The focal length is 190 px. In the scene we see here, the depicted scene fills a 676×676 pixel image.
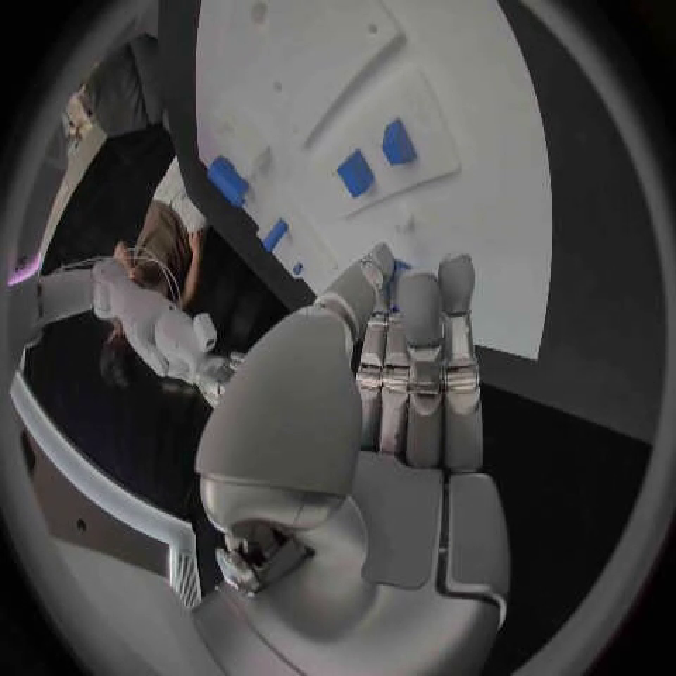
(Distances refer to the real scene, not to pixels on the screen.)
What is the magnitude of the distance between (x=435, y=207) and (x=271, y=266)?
1.588 ft

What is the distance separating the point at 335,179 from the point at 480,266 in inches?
5.06

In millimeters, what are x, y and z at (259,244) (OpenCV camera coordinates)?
(-200, -186, 427)

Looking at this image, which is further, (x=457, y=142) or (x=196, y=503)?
(x=196, y=503)

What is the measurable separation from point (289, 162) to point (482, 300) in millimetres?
209

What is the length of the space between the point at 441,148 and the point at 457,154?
10 mm

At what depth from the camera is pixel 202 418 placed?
1.10 meters

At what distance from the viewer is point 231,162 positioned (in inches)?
7.41

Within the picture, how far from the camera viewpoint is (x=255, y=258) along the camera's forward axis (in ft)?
1.76

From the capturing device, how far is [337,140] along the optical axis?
0.11m

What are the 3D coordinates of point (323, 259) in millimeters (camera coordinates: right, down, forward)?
(-24, -86, 253)

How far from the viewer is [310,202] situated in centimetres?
18.6

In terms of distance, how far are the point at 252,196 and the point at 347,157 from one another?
0.20 m

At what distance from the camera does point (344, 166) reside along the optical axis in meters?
0.10

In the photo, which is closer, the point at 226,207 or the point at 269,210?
the point at 269,210

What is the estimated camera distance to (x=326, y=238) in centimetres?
22.4

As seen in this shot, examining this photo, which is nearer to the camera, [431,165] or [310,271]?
[431,165]

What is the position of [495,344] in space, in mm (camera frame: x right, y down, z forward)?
(164, 5, 164)

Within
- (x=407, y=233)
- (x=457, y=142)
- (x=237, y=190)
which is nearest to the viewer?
(x=457, y=142)

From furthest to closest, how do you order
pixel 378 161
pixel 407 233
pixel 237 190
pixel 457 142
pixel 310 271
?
pixel 310 271
pixel 237 190
pixel 407 233
pixel 378 161
pixel 457 142

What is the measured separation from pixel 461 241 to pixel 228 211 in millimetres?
489

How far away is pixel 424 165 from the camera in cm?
8.9

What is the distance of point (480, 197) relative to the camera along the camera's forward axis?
0.09 meters
